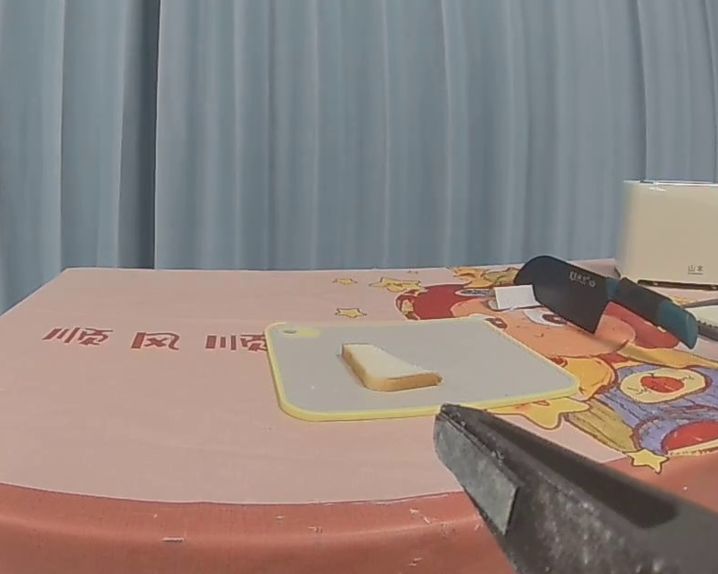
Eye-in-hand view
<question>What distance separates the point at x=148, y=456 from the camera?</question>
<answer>0.280 metres or so.</answer>
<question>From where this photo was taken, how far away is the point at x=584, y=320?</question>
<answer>Its depth is about 0.574 metres.</answer>
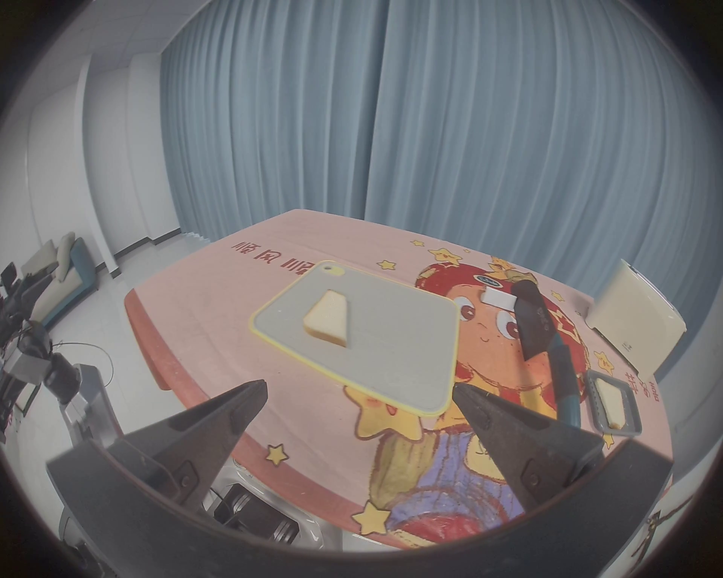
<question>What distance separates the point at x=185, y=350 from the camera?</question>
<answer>0.187 metres or so.</answer>
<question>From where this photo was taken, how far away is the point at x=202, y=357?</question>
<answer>Its depth is about 0.186 metres.</answer>
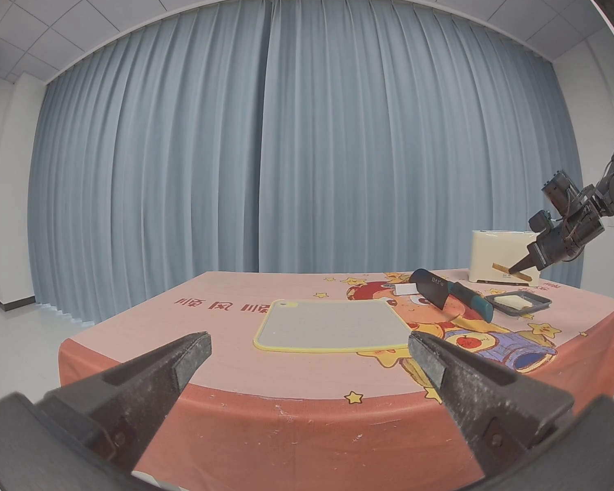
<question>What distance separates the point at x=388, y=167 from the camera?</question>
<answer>1.204 metres or so.</answer>
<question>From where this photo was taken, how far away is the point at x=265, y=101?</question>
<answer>Its depth is about 1.144 metres.</answer>
